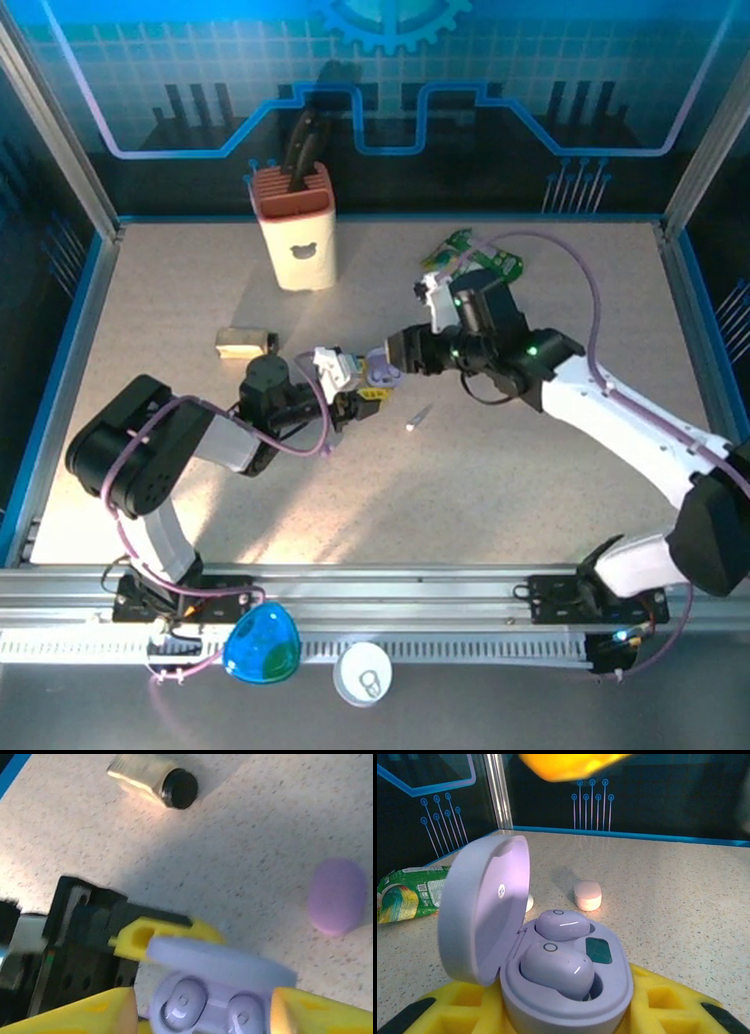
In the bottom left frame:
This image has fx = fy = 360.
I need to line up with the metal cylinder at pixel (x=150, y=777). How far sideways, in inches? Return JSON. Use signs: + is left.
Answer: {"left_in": 2.1}
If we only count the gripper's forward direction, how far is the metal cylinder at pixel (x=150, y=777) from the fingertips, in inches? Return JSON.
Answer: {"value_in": 12.4}
